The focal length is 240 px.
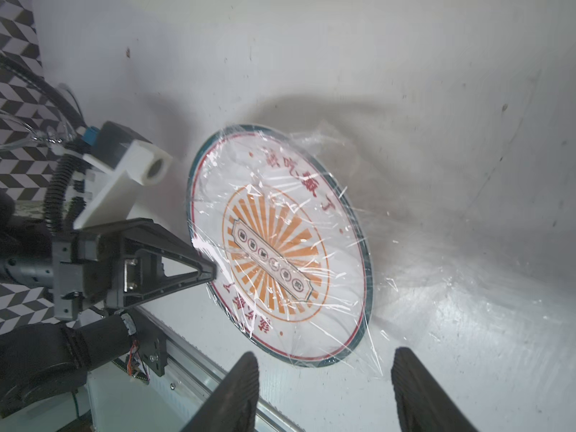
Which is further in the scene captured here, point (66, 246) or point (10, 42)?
point (10, 42)

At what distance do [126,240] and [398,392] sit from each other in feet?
0.753

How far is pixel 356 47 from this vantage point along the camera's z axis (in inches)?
5.71

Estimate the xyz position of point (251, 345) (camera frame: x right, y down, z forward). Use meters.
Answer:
(-0.037, 0.124, 0.249)

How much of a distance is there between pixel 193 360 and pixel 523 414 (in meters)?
0.328

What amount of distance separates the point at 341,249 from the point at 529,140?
106 millimetres

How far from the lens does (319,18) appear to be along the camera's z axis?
15.5 cm

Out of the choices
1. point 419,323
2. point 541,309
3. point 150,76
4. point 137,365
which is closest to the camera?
point 541,309

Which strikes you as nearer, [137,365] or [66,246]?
[66,246]

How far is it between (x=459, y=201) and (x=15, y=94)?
69.2 centimetres

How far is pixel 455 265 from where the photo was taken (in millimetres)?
133

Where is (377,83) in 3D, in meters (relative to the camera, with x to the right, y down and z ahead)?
(0.053, -0.072, 0.141)

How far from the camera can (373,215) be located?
0.501 ft

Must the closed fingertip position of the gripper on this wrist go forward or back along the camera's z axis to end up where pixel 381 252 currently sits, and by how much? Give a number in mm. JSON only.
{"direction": "forward", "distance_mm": 60}

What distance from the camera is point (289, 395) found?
223 mm

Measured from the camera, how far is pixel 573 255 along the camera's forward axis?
0.106 meters

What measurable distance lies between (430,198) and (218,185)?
15.3 cm

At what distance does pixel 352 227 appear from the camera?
14.8 centimetres

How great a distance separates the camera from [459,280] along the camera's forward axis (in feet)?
0.437

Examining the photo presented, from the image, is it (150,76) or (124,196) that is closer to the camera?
(124,196)

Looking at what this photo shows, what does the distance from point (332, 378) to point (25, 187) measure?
2.122 ft

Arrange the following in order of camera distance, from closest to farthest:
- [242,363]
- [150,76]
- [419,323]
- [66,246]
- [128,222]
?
[242,363]
[419,323]
[66,246]
[128,222]
[150,76]

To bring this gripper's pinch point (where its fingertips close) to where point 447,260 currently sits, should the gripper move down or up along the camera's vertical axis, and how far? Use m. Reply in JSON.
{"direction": "up", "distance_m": 0.029}

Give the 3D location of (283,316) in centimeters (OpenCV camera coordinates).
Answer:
(-0.3, 7.7, 19.6)

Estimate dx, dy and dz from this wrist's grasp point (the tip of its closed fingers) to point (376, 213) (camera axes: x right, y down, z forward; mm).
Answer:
(48, -54, 58)

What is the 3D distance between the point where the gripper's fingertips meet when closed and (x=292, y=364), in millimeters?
125

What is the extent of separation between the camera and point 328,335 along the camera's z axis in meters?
0.174
